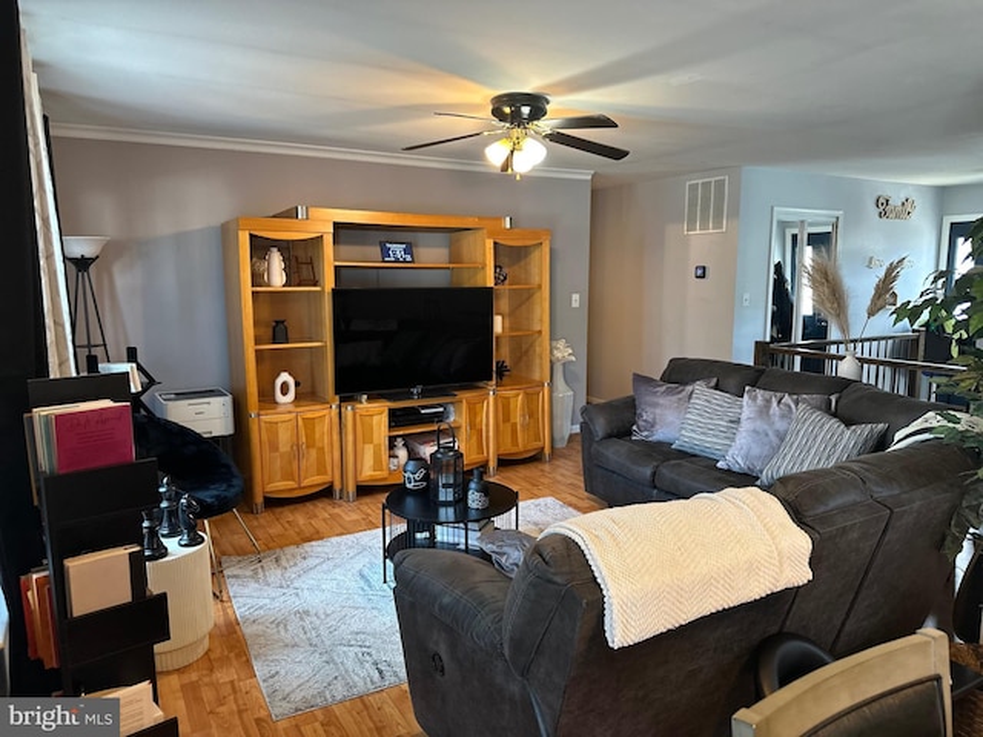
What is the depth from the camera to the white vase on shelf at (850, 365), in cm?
453.5
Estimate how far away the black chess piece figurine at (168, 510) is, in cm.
286.1
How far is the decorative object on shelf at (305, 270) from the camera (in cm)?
466.0
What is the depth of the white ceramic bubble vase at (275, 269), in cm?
442.2
